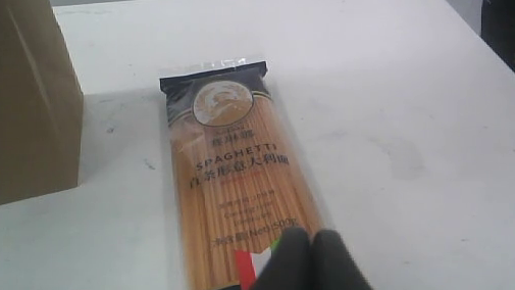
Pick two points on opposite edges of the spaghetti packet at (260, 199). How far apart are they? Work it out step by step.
Physical size: about 8.9 cm
Edges: (178, 209), (310, 193)
Apparent size = sqrt((310 - 178)^2 + (209 - 193)^2) = 133 px
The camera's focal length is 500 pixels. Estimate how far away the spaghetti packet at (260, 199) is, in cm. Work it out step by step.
Depth = focal length * physical size / apparent size = 500 * 8.9 / 133 = 33.5 cm
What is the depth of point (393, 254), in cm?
32.2
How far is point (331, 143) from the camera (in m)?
0.417
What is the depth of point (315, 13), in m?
0.633
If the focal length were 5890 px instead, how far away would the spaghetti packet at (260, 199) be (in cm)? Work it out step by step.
Depth = focal length * physical size / apparent size = 5890 * 8.9 / 133 = 394.1 cm
